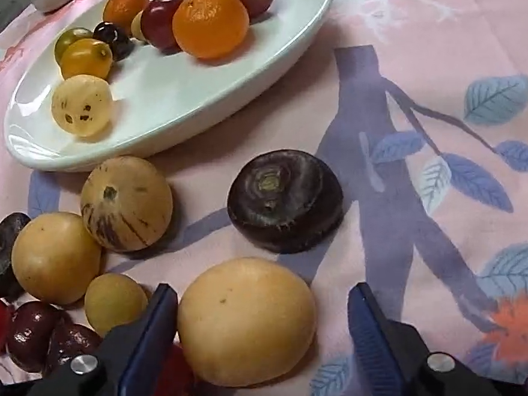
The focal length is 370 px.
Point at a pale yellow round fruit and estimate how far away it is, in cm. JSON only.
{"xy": [247, 314], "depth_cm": 10.2}
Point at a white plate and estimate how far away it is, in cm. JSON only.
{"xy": [167, 97], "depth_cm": 21.5}
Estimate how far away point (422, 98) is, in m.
0.16
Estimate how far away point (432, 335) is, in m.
0.11
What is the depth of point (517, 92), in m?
0.14
